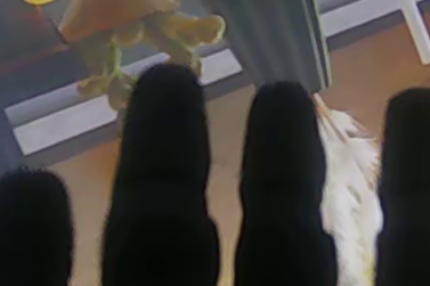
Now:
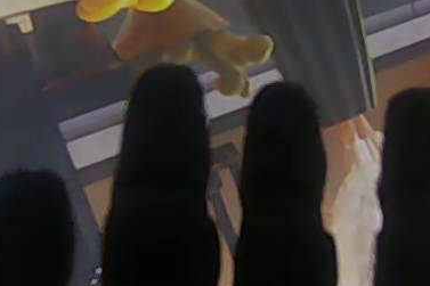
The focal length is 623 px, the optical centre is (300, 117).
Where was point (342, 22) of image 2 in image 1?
[295, 1]
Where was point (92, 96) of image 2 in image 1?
[39, 79]
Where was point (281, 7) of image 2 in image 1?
out of view
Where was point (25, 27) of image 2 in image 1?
out of view
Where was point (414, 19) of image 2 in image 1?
out of view
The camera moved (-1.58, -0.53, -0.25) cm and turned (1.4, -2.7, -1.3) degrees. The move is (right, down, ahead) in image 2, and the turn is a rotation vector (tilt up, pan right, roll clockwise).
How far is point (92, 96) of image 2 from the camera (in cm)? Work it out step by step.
In image 1: (39, 79)
Lens distortion: small
With the camera's turn undone = (39, 79) rotated by (-1.4, 2.7, 1.3) degrees = (74, 89)
Shift in x = 74 - 92 = -18 px
Pixels from centre = 74 - 300 = -226 px
Depth = (focal length * move right - pixels from centre * move ahead) / shift = (623 * (-1.58) - (-226) * (-0.25)) / (-18) = (-984.34 - 56.5) / (-18) = -1040.84 / (-18) = 57.8 cm
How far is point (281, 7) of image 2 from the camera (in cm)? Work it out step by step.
In image 1: out of view, so can't triangulate
Estimated depth ~ 66.9 cm
